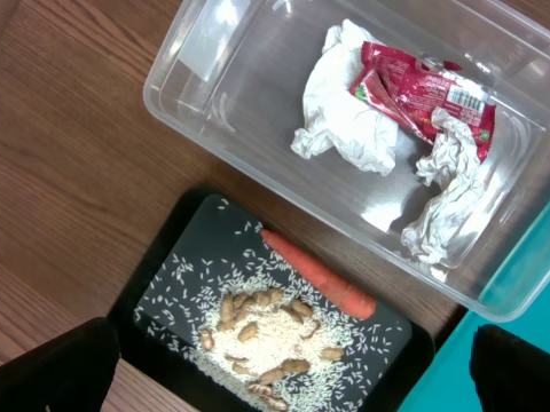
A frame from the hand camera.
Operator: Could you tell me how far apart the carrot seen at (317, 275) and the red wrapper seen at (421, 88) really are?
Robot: 187 millimeters
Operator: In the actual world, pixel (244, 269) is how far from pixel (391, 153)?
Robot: 180 millimeters
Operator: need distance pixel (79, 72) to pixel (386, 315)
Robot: 394 millimeters
